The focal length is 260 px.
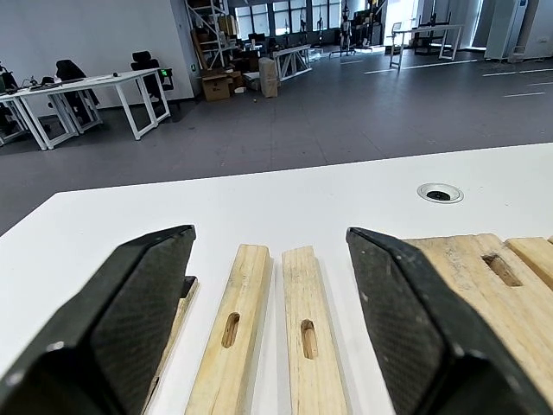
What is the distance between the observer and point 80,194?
50.8 centimetres

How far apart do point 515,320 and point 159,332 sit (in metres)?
0.250

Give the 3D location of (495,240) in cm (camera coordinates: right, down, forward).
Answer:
(22.1, 1.9, 26.5)

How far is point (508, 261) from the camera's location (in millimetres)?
242

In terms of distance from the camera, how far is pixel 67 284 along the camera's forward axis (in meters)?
0.315

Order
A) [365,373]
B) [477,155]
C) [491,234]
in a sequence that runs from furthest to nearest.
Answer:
[477,155] > [491,234] > [365,373]

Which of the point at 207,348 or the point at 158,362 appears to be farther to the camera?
the point at 207,348

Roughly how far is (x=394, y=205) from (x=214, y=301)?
0.915 feet

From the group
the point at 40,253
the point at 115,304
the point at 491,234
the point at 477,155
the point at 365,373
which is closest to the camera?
the point at 115,304

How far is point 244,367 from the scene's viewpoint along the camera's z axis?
0.644 feet

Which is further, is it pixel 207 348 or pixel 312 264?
pixel 312 264

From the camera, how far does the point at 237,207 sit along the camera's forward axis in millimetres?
415

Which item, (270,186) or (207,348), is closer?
(207,348)

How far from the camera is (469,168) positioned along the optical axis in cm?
43.9

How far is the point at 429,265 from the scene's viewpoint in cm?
6.4

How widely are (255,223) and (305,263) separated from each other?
0.418ft

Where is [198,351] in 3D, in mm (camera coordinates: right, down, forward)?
(-70, 115, 233)

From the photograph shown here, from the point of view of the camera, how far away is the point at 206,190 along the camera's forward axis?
1.550ft

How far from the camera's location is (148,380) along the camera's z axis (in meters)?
0.066

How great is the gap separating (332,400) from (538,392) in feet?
0.520

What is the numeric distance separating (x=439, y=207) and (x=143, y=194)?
0.489m

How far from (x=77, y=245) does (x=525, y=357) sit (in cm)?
50.2

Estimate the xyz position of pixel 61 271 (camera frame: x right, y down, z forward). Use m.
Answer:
(-0.276, 0.064, 0.335)
